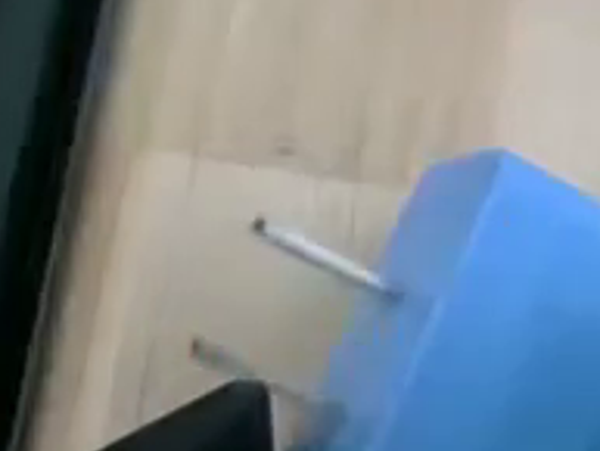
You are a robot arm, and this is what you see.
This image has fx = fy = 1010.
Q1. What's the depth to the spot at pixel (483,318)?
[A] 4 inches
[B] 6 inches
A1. A

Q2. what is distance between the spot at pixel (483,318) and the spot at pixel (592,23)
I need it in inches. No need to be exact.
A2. 2 inches.

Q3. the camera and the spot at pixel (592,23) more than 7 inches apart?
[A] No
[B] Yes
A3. A

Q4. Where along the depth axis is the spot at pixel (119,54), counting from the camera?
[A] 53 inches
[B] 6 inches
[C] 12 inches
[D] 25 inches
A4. B

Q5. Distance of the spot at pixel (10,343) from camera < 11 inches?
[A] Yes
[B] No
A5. A

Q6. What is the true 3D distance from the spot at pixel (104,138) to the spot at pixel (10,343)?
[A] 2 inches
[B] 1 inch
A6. B

